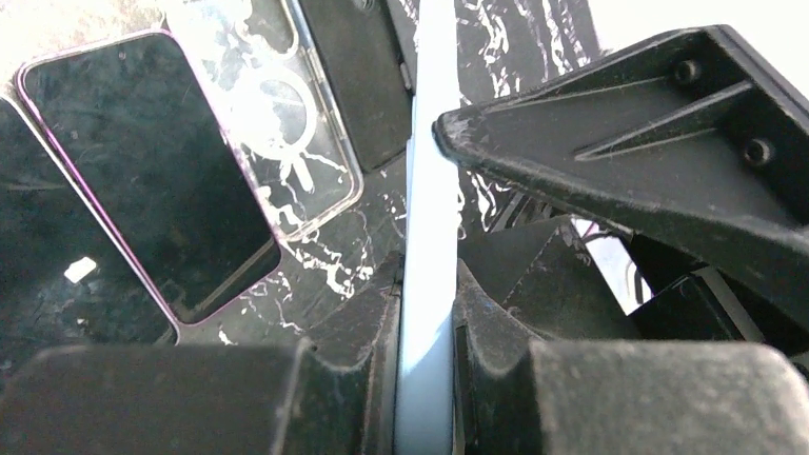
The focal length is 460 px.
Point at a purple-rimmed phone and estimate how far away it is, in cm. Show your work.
Pixel: (142, 160)
Opposite edges: (90, 50), (244, 289)
Span in pixels = sqrt((244 - 90)^2 + (289 - 50)^2) = 284 px
Physical span ≈ 14.2 cm
Distance = focal length * physical span / span in pixels = 460 * 14.2 / 284 = 23.0 cm
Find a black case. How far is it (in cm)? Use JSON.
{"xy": [353, 55], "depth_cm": 32.2}
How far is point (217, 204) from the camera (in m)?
0.253
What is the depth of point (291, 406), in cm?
3.5
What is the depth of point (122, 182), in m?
0.217
